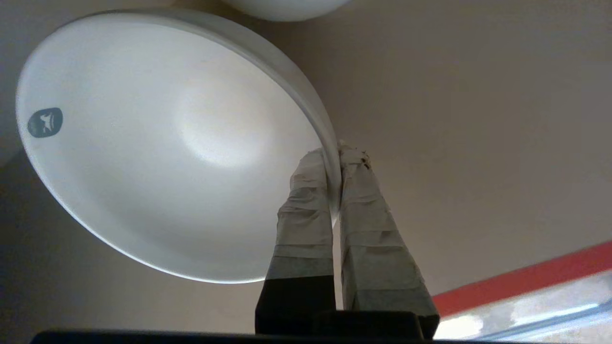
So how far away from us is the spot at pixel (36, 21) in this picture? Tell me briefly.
It's 8.3 inches away.
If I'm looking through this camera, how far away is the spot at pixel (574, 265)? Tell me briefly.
Somewhere near 10.2 inches.
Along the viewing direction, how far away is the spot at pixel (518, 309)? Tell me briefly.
I'd say 11.2 inches.
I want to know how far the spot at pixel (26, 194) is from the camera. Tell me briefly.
Depth: 12.7 inches.
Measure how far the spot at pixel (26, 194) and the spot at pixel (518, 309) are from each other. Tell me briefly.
About 19.9 inches, straight-line.
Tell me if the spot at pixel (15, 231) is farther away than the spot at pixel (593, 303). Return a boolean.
True
